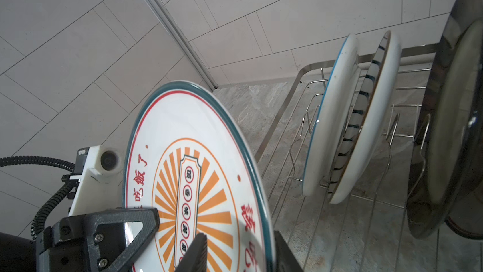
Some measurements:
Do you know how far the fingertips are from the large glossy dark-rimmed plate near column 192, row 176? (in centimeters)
5.9
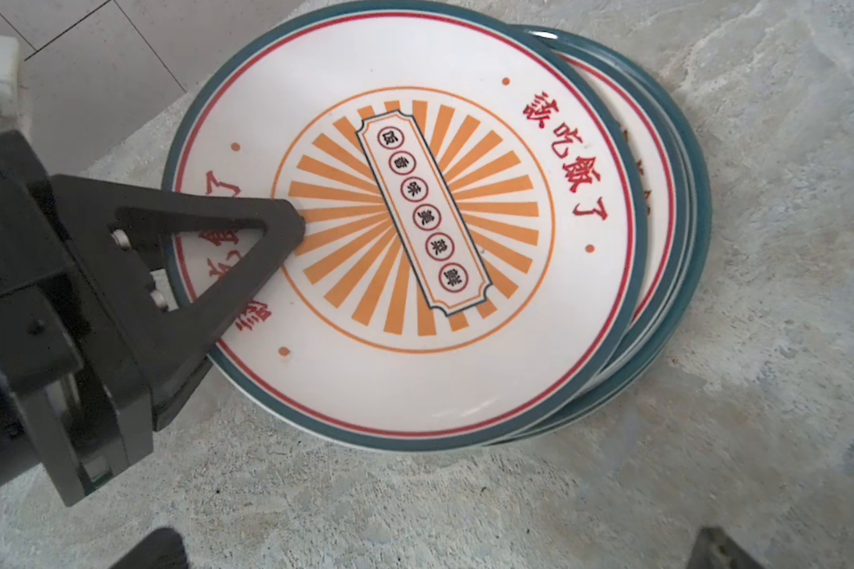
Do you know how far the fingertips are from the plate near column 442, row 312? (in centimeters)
10.3
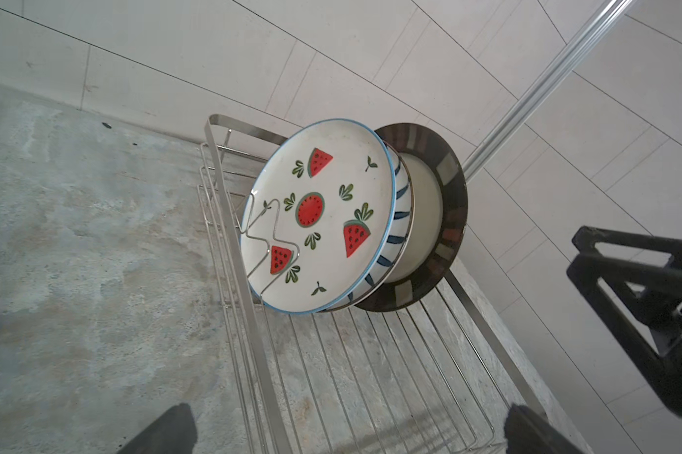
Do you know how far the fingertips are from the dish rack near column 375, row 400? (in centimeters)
32.3
